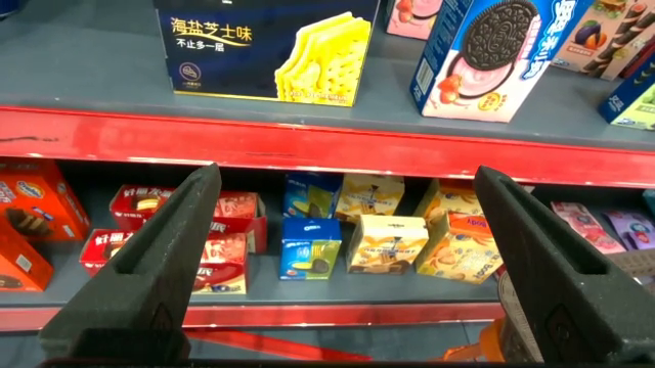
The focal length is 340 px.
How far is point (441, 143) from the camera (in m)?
0.291
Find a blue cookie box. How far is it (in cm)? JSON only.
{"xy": [491, 51], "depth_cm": 25.6}
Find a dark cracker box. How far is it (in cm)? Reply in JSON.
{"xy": [265, 46], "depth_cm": 24.0}
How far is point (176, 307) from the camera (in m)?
0.086
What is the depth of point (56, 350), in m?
0.062
